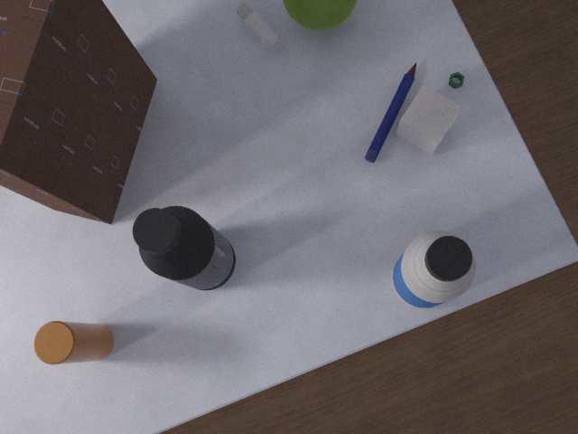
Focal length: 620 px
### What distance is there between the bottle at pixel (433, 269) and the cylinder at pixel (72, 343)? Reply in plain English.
Straight-line distance, the bottle at pixel (433, 269) to the cylinder at pixel (72, 343): 0.284 m.

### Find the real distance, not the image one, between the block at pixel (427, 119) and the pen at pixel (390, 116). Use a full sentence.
Measured in 3D, the distance from the block at pixel (427, 119) to the pen at pixel (390, 116) is 0.044 m.

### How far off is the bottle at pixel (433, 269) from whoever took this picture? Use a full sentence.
The camera sees the bottle at pixel (433, 269) at a depth of 0.420 m.

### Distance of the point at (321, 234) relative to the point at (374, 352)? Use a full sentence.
The distance from the point at (374, 352) to the point at (321, 234) is 0.956 m.

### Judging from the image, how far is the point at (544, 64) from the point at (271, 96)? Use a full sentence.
The actual distance between the point at (544, 64) and the point at (271, 96) is close to 1.198 m.

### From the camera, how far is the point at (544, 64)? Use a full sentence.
In this image, the depth of the point at (544, 64) is roughly 1.575 m.

